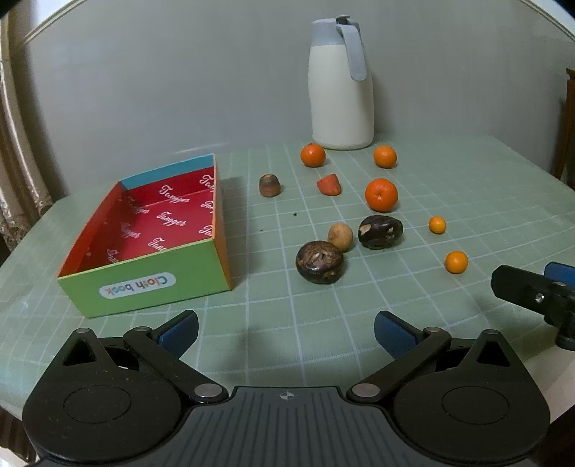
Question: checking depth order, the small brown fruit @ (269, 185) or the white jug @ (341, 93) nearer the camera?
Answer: The small brown fruit.

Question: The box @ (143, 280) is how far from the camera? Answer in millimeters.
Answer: ~205 mm.

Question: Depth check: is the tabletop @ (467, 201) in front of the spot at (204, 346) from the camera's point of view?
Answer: Nope.

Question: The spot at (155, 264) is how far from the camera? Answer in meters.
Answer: ~0.199 m.

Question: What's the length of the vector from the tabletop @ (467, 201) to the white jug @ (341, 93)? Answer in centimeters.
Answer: ~28.2 cm.

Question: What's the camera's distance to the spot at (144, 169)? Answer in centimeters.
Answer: ~59.5 cm.

